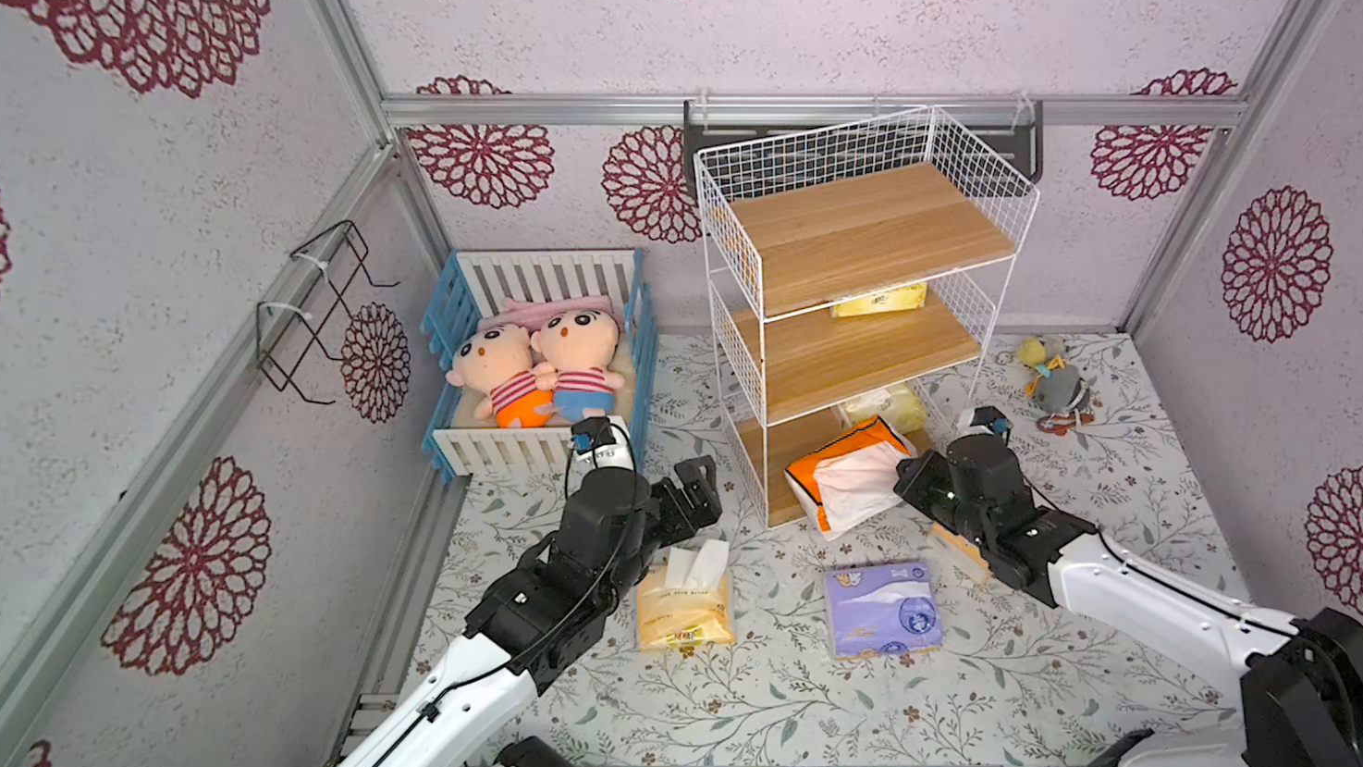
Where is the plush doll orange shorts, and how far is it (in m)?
(498, 364), 1.020 m
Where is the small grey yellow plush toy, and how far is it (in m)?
(1057, 388), 1.086 m
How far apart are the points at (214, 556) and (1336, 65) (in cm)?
137.2
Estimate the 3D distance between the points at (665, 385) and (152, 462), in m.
0.679
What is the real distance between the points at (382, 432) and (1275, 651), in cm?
105.3
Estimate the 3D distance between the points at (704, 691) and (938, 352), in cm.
51.1
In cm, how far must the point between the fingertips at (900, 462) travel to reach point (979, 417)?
12.7
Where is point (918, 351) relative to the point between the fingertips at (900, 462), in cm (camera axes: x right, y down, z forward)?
2.0, -14.1, -1.7
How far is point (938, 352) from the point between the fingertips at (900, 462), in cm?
14.7
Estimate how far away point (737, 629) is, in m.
0.892
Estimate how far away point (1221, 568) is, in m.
0.954
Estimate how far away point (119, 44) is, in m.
0.587
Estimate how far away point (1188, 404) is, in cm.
112.4
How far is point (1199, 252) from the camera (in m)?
1.098
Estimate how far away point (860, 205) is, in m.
0.805
